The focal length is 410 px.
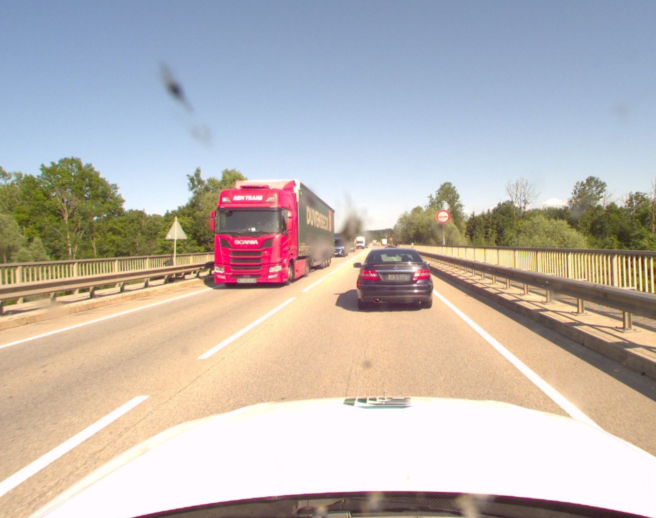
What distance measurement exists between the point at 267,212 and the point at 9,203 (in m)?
69.7

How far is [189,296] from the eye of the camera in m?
13.2

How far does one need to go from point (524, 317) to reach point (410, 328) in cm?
236

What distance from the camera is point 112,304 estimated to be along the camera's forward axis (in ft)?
38.6

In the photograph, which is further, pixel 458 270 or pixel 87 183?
pixel 87 183

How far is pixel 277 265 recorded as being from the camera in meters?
14.6

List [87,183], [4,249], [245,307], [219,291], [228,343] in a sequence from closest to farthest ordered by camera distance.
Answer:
[228,343], [245,307], [219,291], [4,249], [87,183]

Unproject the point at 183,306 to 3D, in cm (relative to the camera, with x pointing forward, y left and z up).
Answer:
(1098, 359, -116)

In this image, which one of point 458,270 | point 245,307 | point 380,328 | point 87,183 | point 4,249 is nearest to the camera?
point 380,328

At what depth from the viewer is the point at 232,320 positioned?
28.3 ft

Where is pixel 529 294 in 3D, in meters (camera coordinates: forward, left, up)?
(9.30, -4.78, -0.84)

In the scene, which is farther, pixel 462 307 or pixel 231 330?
pixel 462 307

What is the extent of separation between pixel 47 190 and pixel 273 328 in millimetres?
75930

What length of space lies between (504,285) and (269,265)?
7751mm

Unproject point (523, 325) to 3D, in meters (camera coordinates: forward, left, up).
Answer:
(6.89, -3.41, -1.15)

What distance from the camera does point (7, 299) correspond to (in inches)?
354

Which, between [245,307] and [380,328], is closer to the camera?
[380,328]

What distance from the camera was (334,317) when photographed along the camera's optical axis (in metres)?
8.57

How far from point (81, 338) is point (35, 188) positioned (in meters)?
77.4

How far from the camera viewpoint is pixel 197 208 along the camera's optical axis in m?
72.0

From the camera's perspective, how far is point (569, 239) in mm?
43943

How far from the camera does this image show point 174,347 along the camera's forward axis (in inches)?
257

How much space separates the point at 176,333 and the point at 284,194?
8.45 metres
